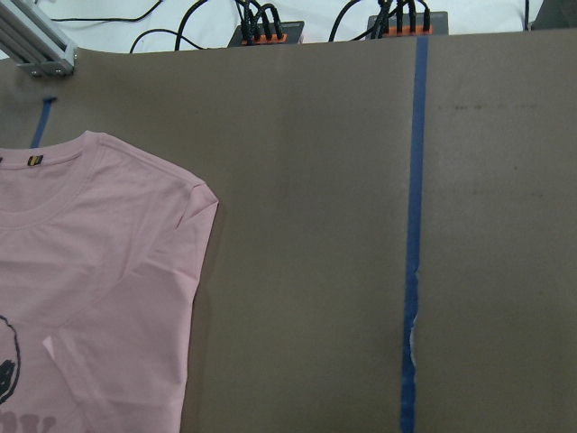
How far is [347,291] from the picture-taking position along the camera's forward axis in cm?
33.1

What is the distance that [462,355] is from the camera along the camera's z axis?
0.981 ft

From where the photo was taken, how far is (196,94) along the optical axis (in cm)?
43.0

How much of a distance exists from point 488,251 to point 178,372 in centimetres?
26.1

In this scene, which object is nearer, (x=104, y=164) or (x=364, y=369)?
(x=364, y=369)

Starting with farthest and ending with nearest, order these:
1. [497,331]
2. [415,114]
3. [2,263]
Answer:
[2,263] > [415,114] > [497,331]

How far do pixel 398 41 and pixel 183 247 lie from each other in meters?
0.28

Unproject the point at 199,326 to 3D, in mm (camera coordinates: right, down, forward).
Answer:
(-75, 93, 349)

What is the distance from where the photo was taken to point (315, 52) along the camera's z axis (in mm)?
413

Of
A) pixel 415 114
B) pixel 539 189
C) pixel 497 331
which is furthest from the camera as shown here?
pixel 415 114

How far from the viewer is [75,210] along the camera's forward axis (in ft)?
1.36

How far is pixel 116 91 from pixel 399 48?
29.9 centimetres

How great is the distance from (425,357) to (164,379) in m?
0.20

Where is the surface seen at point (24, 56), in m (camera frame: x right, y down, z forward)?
(-0.287, -0.172, 0.450)

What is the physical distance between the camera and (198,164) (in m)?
0.40

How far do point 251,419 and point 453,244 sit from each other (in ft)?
0.68

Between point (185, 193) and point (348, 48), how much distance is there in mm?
211

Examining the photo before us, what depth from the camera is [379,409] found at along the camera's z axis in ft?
0.98

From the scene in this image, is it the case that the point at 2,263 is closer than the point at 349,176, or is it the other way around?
the point at 349,176

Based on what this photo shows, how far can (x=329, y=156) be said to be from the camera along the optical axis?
0.37 metres

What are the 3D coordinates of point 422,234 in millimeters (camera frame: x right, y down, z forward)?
(106, 16, 333)

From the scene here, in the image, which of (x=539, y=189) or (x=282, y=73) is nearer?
(x=539, y=189)

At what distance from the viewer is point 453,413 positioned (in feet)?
0.95
